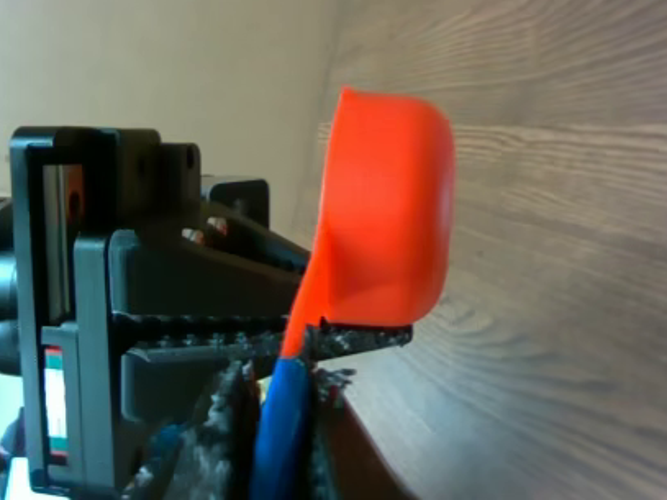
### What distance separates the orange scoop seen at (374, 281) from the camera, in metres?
Around 0.120 m.

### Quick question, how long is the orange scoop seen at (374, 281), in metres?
Around 0.055 m.

